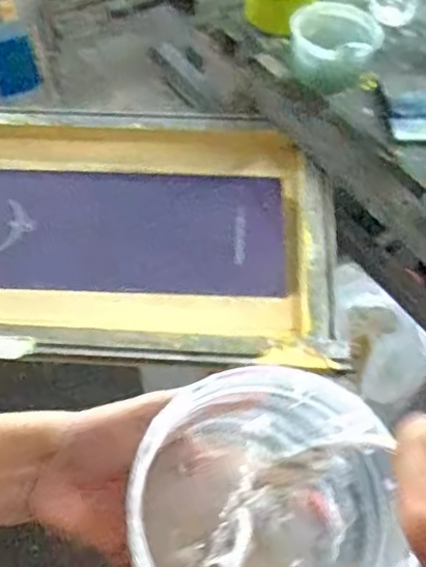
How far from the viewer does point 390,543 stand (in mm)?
303

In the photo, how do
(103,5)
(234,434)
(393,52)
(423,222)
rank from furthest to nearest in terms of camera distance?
(103,5) → (393,52) → (423,222) → (234,434)

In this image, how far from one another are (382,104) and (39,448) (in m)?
0.709

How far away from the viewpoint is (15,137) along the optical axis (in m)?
1.000

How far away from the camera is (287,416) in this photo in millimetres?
360

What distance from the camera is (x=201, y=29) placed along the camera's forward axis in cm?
104.5

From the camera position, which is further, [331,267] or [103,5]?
[103,5]

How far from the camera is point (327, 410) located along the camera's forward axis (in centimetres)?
33.8

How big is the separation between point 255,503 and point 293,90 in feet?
2.471

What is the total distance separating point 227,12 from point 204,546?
35.55 inches

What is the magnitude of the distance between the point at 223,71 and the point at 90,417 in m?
0.815

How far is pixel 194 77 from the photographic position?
3.547ft

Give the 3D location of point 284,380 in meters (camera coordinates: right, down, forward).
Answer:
(0.035, 0.048, 0.320)

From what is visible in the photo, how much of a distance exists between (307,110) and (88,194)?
1.133 feet

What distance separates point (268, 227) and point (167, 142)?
21.5cm

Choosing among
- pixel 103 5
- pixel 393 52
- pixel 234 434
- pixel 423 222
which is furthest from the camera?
pixel 103 5

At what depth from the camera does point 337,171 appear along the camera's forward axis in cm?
91.1

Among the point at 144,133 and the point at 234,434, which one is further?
the point at 144,133

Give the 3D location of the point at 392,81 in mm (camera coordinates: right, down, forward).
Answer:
(247, -278, 898)

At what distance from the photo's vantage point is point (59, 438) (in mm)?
348

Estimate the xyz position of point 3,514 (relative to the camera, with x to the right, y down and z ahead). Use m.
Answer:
(-0.115, 0.127, 0.348)

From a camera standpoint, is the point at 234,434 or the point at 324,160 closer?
the point at 234,434

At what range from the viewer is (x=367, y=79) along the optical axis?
2.944 ft
